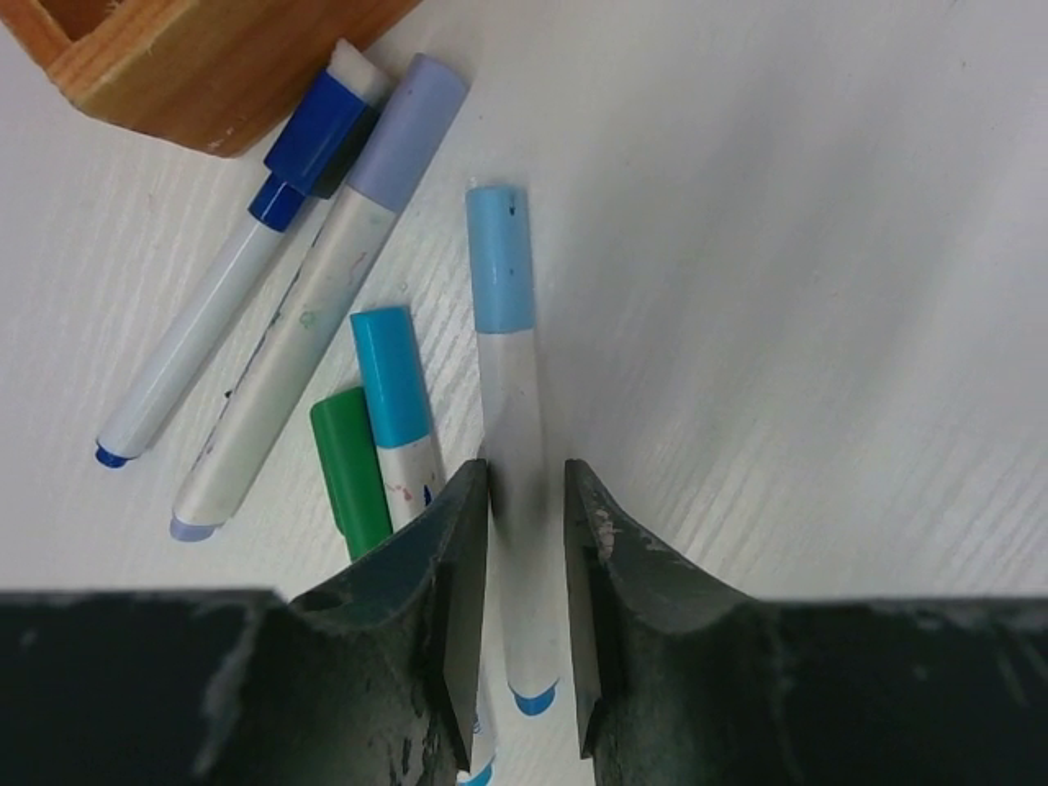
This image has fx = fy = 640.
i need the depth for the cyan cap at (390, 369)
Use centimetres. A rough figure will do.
14 cm
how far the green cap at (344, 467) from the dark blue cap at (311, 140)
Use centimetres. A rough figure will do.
7 cm
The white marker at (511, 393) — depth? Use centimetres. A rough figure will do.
14 cm
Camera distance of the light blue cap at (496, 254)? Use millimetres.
135 mm
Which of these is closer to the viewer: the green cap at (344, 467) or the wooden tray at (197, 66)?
the wooden tray
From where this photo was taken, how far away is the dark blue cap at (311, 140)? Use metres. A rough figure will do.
0.13 m
